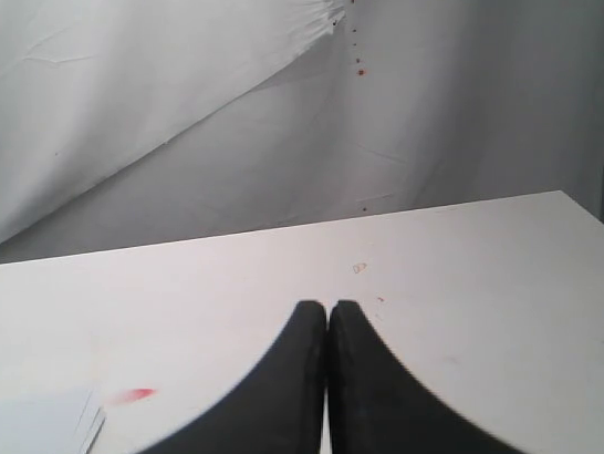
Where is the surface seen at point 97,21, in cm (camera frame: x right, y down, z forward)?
(-30.6, -30.9, 83.1)

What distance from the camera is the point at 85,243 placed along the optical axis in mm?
1017

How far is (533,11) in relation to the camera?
33.78 inches

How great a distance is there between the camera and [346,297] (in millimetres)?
540

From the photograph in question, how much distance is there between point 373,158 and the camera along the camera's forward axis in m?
0.955

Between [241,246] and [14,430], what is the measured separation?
31.9cm

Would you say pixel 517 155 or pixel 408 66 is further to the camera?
pixel 517 155

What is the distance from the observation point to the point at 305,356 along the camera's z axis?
91 millimetres

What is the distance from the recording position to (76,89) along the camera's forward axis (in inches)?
34.55

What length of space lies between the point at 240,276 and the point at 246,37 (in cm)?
42.3

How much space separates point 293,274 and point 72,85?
52.5 cm

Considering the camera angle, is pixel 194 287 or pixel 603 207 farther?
pixel 603 207

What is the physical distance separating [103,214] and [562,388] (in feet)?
2.683

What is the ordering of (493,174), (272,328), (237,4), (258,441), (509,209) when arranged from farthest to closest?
(493,174) > (237,4) > (509,209) > (272,328) > (258,441)

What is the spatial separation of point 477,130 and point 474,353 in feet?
1.939

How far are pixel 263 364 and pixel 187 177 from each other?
900mm

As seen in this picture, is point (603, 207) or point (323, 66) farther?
point (603, 207)

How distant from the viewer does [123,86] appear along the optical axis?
878mm

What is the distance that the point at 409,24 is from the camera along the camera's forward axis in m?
0.859

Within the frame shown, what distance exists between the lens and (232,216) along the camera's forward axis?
99.9 centimetres

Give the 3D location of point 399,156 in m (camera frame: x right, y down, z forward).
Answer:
(0.173, -0.124, 0.955)

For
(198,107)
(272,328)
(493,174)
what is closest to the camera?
(272,328)

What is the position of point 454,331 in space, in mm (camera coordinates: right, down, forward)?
(131, 90, 468)
